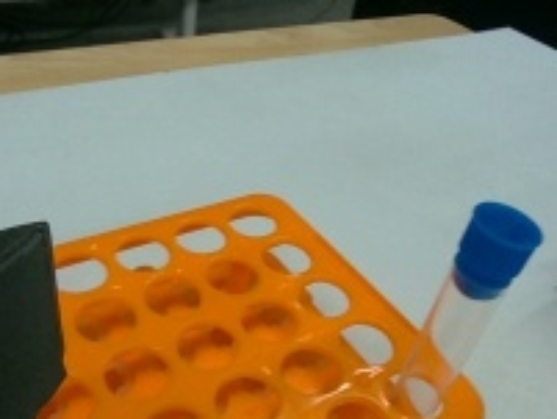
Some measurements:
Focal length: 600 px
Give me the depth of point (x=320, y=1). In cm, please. Around 254.5 centimetres
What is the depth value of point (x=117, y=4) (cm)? Around 216.4 centimetres
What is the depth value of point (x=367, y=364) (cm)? Around 18.4 centimetres
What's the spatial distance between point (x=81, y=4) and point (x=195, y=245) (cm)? Around 206.5 centimetres
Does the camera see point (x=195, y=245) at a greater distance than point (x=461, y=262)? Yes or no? Yes
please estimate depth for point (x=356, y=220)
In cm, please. Around 32.3 centimetres
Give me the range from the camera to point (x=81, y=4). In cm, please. Around 210.8 centimetres
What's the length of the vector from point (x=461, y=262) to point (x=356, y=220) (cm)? Around 18.4 centimetres
